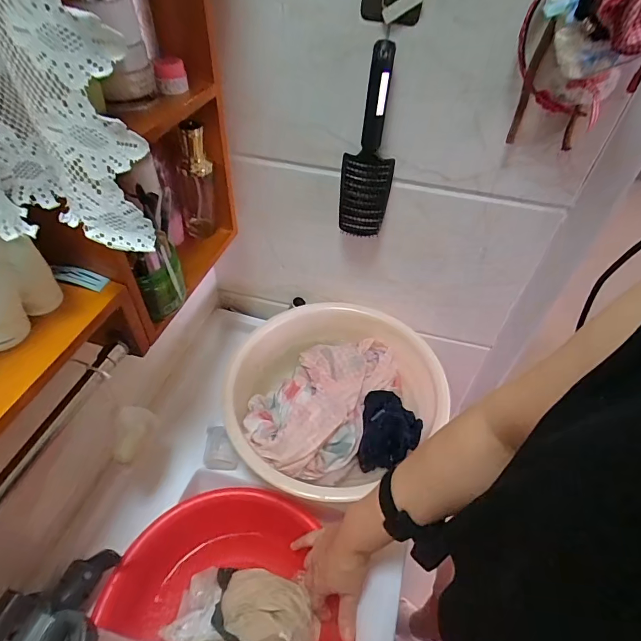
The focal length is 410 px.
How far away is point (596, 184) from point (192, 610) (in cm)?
82.2

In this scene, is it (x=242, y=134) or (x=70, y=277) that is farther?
(x=242, y=134)

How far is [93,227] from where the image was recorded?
0.292 m

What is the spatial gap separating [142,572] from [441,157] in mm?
712

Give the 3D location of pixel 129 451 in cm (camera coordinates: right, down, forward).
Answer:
(-23.5, 16.1, 50.1)

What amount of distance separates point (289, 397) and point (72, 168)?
0.462 meters

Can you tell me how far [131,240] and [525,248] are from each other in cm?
54.3

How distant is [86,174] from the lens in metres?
0.272

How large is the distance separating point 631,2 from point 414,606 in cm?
132.7

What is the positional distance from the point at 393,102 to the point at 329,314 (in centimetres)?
37.9

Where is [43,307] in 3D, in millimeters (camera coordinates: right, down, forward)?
(-252, -12, 371)

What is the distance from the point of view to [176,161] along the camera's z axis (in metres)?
0.501

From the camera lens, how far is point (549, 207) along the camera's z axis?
57.4cm

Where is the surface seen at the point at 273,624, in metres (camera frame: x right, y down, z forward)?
(-0.065, 0.422, 0.566)

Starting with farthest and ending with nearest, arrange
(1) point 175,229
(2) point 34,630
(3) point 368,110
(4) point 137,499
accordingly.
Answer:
(4) point 137,499
(1) point 175,229
(3) point 368,110
(2) point 34,630

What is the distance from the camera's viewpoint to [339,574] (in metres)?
0.497

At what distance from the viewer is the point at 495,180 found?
56.8 centimetres

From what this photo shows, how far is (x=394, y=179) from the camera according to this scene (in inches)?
23.40

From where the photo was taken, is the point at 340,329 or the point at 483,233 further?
the point at 340,329

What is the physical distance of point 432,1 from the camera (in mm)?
439

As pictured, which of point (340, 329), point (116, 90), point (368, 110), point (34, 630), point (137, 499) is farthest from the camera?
point (340, 329)

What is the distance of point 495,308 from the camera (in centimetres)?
70.8

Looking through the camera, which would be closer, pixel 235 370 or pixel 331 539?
pixel 331 539
